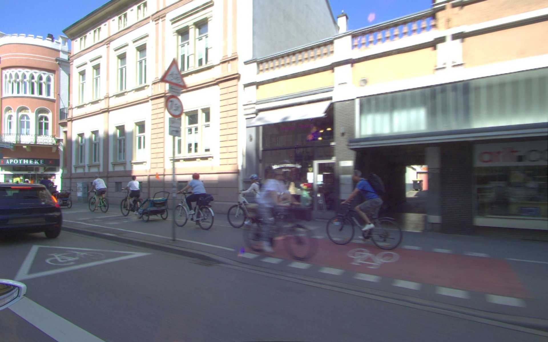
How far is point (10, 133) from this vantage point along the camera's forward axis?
95.6 feet

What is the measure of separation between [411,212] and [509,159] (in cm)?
691

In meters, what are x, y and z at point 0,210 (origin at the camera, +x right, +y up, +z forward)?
(-6.55, -0.80, 6.69)

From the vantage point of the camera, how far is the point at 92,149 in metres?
19.3

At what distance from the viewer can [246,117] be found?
39.2 ft

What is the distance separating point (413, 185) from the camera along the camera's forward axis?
32694mm

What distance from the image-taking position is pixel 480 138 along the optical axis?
6.90m

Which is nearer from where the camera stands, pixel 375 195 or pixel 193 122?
pixel 375 195

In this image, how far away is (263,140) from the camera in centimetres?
1250

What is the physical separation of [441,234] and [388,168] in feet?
22.0

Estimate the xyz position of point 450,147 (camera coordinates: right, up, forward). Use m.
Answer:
(5.03, 0.80, 7.99)

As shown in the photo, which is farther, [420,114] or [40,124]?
[40,124]

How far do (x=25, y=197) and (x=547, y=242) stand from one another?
13244 mm

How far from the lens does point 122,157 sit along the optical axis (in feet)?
57.0

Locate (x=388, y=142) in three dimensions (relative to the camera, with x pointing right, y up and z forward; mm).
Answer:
(3272, 917, 8013)

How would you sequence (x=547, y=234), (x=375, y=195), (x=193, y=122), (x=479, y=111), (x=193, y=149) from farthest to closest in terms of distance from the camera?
1. (x=193, y=122)
2. (x=193, y=149)
3. (x=479, y=111)
4. (x=547, y=234)
5. (x=375, y=195)

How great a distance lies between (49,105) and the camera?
29395mm

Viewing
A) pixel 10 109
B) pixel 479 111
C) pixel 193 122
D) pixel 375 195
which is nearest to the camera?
pixel 375 195

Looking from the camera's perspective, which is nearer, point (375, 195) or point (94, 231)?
point (375, 195)

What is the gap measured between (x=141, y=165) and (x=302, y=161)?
30.2 feet

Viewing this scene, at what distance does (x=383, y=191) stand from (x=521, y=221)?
4.09 m

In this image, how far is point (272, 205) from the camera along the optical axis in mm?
6275

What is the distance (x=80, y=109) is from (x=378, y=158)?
20.6 m
